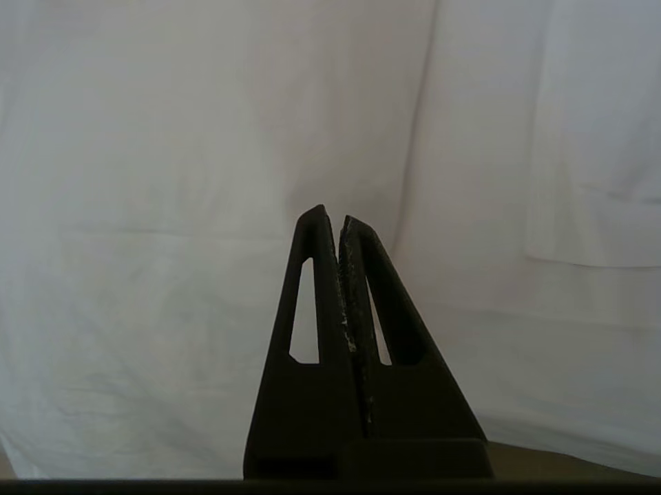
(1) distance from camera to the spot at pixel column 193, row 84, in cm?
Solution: Depth: 21.1 cm.
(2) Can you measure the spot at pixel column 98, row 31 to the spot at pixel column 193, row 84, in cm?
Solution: Around 9.6 cm, point to point.
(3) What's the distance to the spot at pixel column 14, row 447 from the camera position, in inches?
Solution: Its depth is about 11.7 in.
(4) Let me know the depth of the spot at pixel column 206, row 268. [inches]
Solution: It's about 8.4 in away.
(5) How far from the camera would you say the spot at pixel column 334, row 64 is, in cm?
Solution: Around 21.2 cm.
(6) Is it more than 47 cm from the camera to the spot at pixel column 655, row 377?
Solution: no
